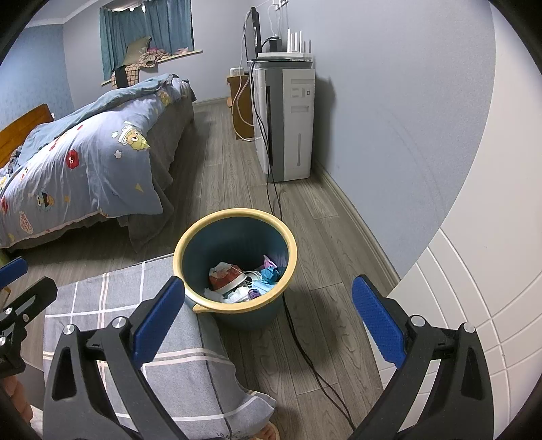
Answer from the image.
Tell me the distance between the camera and the surface at [161, 216]. (in inches) Format: JSON -> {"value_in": 31.5}
Camera-to-surface at [269, 344] range, in inches? Format: JSON -> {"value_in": 19.7}
What is the distance between the surface at [165, 236] and the surface at [161, 216], measured point to point, in inches? Format: JSON -> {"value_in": 3.5}
distance from camera to the surface at [165, 236], in inches? Format: JSON -> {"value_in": 31.7}
